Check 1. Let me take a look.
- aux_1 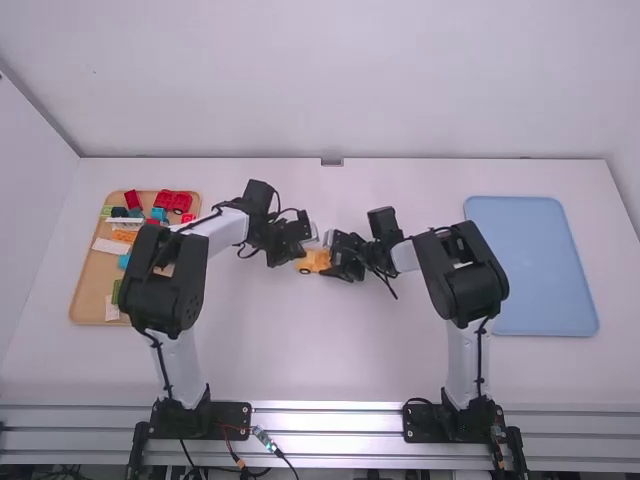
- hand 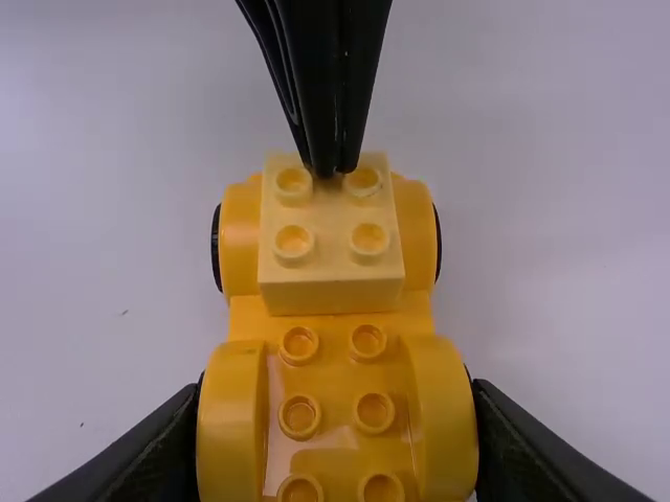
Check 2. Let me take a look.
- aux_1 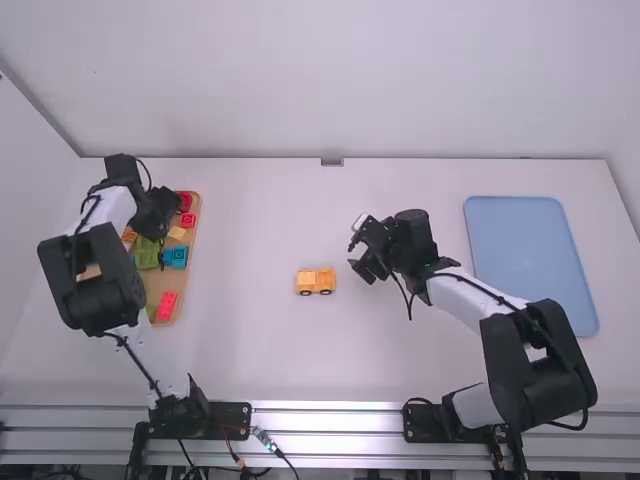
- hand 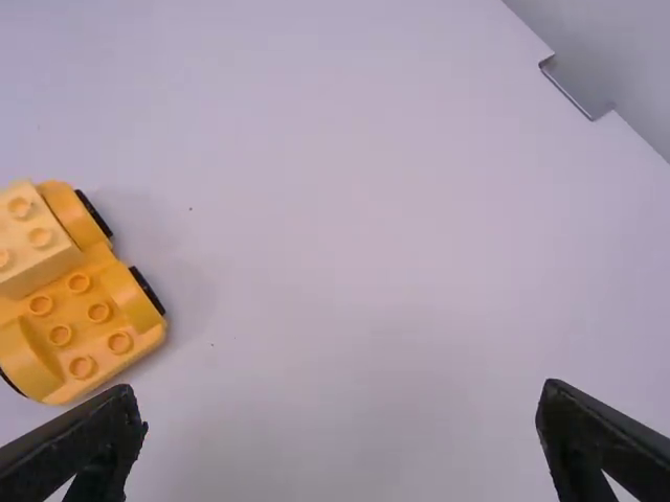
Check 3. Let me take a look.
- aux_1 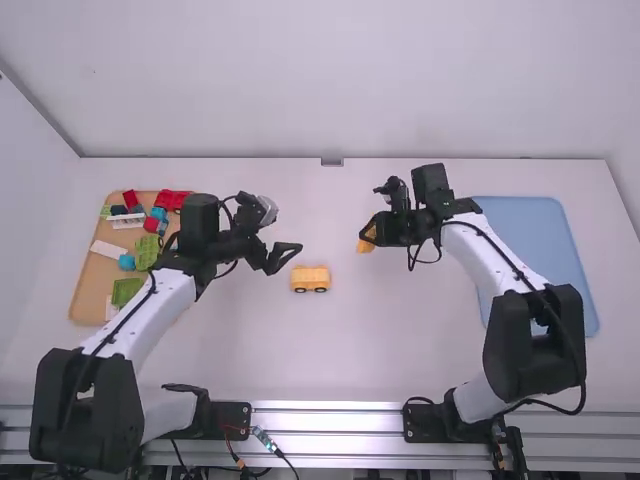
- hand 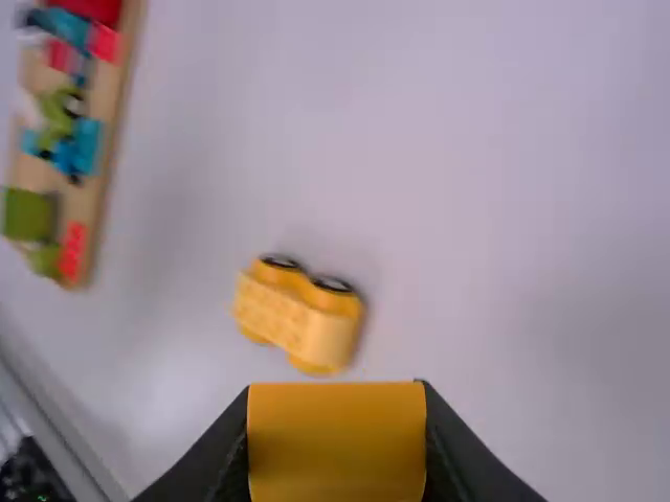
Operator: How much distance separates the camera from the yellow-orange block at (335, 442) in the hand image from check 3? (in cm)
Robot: 7.1 cm
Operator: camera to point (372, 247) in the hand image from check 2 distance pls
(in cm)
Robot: 23.3 cm
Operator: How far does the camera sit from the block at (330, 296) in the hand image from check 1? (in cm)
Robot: 9.3 cm
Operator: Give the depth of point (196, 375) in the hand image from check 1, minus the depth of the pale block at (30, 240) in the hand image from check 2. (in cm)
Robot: -4.5 cm
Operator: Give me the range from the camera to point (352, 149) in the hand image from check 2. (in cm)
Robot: 25.8 cm
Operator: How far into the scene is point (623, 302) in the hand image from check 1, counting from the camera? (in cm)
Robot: 12.9 cm
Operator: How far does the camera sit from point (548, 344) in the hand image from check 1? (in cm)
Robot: 12.2 cm
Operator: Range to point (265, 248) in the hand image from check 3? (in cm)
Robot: 32.1 cm
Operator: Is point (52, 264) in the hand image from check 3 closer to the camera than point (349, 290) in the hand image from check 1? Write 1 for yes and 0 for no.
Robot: 0
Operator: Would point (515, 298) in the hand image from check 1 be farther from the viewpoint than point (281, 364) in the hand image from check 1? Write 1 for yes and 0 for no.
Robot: 1
